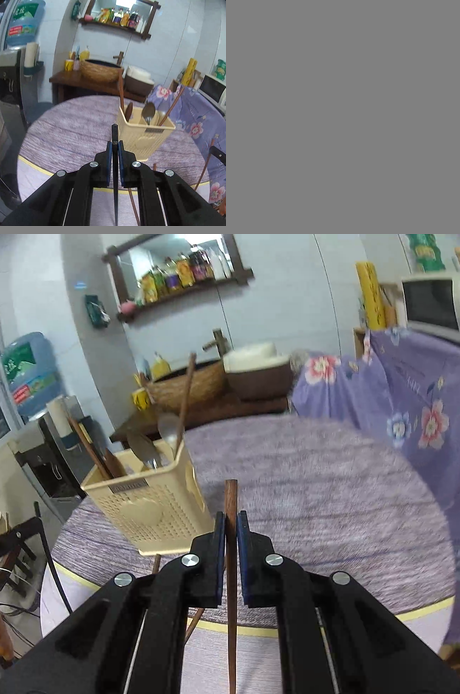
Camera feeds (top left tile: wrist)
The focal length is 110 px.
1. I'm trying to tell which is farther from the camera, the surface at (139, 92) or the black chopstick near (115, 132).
surface at (139, 92)
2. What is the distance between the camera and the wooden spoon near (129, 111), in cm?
24.7
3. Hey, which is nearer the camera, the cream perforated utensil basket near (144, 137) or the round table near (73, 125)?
cream perforated utensil basket
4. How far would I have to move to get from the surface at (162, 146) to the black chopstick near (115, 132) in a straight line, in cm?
35.8
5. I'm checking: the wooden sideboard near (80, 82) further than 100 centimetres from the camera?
no
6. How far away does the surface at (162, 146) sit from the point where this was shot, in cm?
39.2
